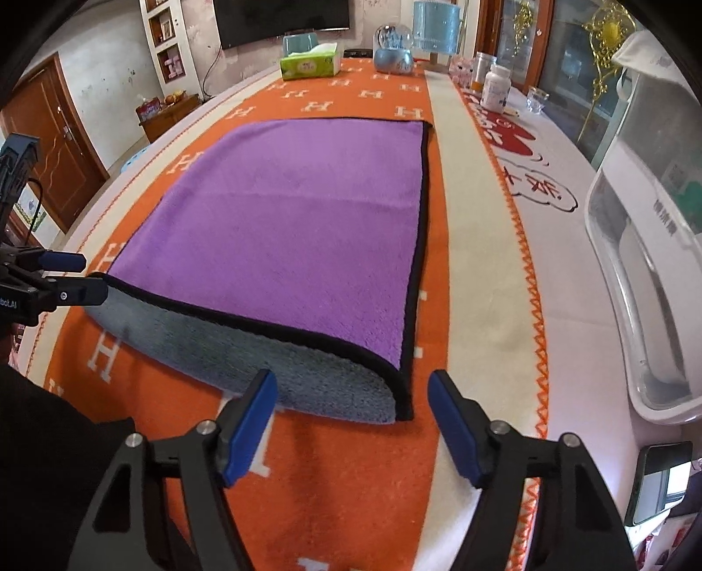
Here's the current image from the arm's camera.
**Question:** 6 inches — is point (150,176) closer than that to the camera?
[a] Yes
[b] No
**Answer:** b

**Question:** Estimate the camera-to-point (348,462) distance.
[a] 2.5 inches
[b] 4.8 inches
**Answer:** b

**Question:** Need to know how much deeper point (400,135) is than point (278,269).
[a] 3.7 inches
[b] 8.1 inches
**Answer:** a

